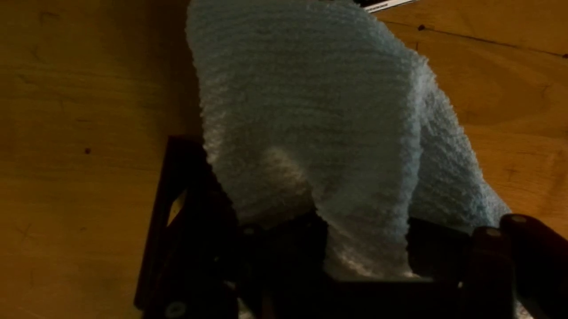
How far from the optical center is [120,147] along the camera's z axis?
0.263 m

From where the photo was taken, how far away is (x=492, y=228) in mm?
122

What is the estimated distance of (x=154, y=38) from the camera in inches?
10.02

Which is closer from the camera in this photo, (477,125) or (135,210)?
(135,210)

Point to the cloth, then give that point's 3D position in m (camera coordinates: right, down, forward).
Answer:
[310,88], at (0.011, -0.031, 0.138)

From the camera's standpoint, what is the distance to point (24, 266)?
0.874 feet

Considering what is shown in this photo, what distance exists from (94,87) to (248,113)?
180 millimetres

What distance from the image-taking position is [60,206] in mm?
263

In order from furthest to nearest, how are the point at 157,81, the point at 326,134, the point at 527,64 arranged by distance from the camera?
the point at 527,64
the point at 157,81
the point at 326,134

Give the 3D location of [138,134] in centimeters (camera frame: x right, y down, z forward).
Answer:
(-11.9, -2.2, 26.3)

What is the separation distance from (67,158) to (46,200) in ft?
0.126

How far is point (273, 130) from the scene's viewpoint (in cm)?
14.0

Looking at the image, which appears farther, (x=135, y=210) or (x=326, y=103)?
(x=135, y=210)

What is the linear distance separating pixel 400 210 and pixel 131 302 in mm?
258

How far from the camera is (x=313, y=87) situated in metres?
0.138

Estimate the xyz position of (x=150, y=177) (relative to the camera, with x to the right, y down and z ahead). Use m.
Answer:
(-0.112, 0.013, 0.269)

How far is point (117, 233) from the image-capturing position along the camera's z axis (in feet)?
0.893

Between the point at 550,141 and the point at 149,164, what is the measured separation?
368 millimetres
